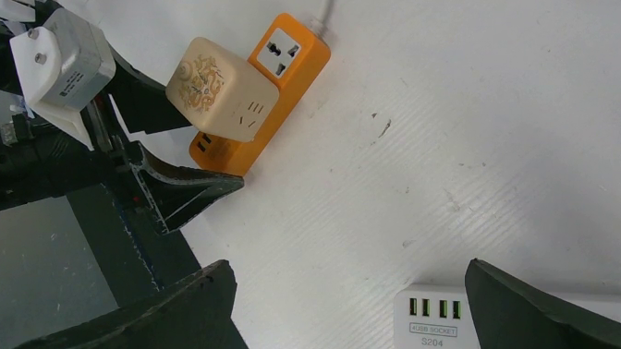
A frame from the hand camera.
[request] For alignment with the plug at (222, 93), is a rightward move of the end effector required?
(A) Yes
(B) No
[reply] B
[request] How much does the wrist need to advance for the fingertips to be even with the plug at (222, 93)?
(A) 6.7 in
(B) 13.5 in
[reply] A
